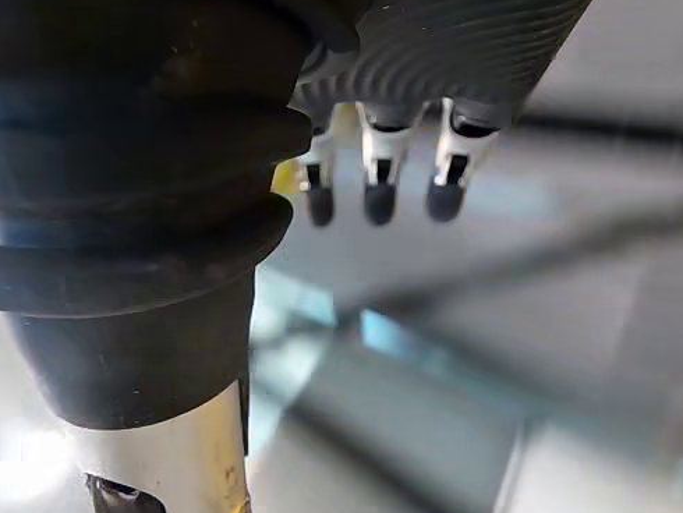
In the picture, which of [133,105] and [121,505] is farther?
[121,505]

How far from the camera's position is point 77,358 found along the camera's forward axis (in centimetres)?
6.1

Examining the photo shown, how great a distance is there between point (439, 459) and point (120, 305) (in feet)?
1.336

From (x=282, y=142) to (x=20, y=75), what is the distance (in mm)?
33

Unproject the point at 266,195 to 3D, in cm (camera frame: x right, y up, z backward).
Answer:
(-1.2, 1.0, -7.0)

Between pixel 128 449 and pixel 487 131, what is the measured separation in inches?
5.64

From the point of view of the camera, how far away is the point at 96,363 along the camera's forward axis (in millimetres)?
62

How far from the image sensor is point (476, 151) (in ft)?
0.545

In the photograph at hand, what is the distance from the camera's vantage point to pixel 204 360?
0.069 m

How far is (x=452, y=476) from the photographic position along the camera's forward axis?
385 mm

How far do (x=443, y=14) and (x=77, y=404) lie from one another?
89 mm

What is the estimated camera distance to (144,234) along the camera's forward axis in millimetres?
60

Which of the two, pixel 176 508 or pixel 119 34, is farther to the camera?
pixel 176 508

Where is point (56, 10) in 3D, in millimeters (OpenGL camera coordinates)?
(-27, 24, -40)

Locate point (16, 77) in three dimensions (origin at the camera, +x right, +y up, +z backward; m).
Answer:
(-0.037, 0.020, -0.047)

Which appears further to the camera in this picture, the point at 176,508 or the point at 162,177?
the point at 176,508

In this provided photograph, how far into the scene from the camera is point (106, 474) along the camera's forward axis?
2.79 inches

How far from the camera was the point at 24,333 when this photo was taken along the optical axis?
0.201 ft

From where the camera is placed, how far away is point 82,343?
6.0 centimetres
